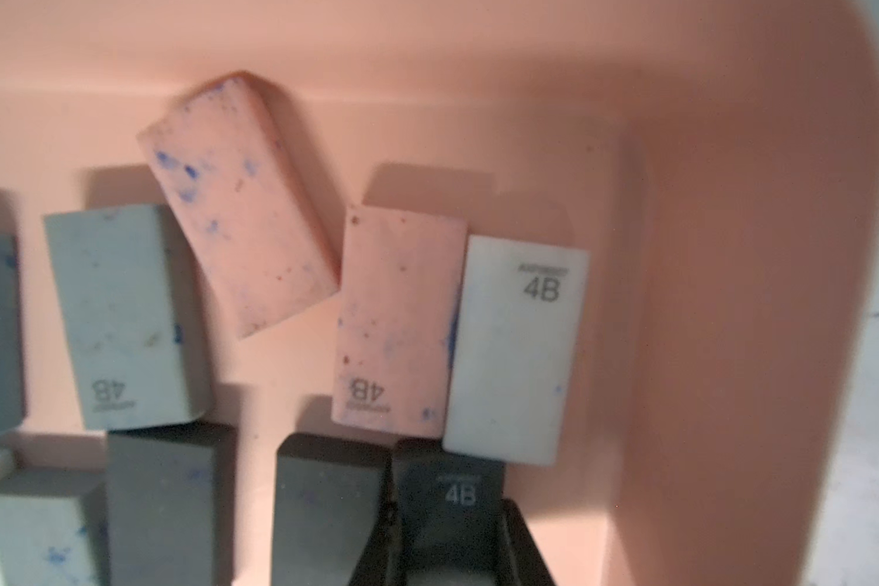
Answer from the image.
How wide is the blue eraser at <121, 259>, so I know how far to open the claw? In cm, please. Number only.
2.9

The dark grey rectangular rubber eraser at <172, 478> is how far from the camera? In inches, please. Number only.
3.4

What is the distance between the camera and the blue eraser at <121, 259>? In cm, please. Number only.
8.5

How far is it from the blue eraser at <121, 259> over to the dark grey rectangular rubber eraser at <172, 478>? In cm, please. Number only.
4.6

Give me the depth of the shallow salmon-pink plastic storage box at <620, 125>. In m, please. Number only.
0.088

